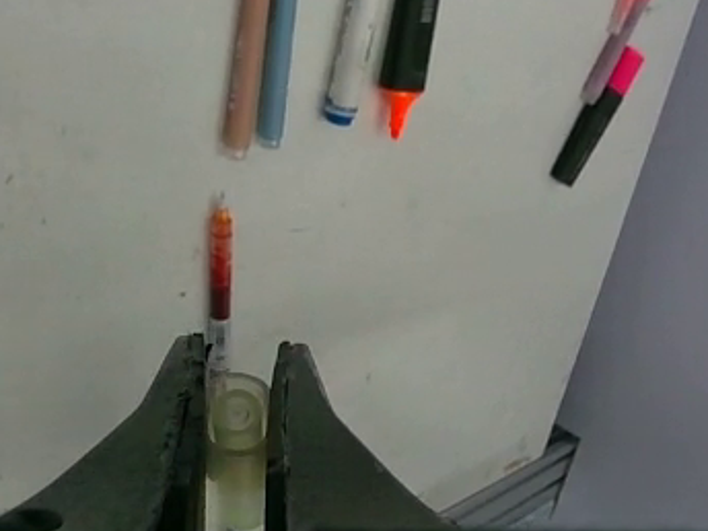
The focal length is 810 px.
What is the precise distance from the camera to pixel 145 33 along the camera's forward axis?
30.0 centimetres

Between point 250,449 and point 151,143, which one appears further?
point 151,143

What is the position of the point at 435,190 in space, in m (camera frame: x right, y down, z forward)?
(0.048, -0.046, 0.485)

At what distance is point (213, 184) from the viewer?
357mm

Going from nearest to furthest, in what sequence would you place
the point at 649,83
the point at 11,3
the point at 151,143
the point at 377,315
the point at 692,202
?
1. the point at 11,3
2. the point at 151,143
3. the point at 377,315
4. the point at 649,83
5. the point at 692,202

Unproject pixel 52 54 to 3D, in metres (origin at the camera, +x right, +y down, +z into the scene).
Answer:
(-0.108, -0.076, 0.277)

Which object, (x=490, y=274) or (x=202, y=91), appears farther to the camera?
(x=490, y=274)

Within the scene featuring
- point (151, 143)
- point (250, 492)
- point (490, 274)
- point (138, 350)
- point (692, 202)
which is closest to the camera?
point (250, 492)

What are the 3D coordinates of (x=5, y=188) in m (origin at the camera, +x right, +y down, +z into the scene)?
(-0.128, -0.028, 0.286)

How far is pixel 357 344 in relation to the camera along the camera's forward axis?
0.492 m

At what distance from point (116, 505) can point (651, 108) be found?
2.151 feet

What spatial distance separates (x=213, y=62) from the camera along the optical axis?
329 millimetres

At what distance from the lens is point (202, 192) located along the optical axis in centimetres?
35.4

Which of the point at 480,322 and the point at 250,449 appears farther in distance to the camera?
the point at 480,322

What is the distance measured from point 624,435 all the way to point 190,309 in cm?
55.6

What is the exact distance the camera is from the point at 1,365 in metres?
0.316

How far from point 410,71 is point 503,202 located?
0.174 meters

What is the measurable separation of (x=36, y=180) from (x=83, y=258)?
43mm

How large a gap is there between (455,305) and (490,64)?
170 mm

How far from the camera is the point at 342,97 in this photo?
377 millimetres

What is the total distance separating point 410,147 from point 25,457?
0.253 meters

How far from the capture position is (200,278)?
37.6 centimetres

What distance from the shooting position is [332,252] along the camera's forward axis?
43.8 centimetres
